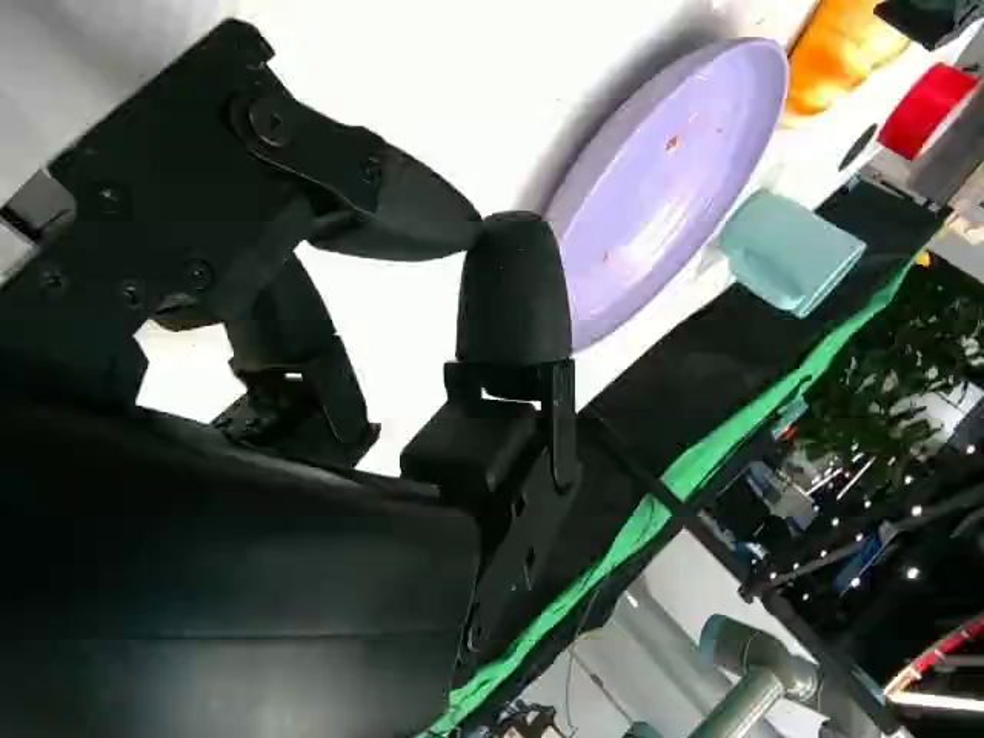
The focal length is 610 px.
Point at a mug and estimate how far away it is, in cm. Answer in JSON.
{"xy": [787, 254], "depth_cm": 48.3}
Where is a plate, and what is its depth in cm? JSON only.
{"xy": [677, 171], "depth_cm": 35.4}
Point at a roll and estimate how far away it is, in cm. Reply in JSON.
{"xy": [837, 48], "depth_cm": 33.9}
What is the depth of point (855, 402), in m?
3.27
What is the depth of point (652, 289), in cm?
41.5
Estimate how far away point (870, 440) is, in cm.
329.0
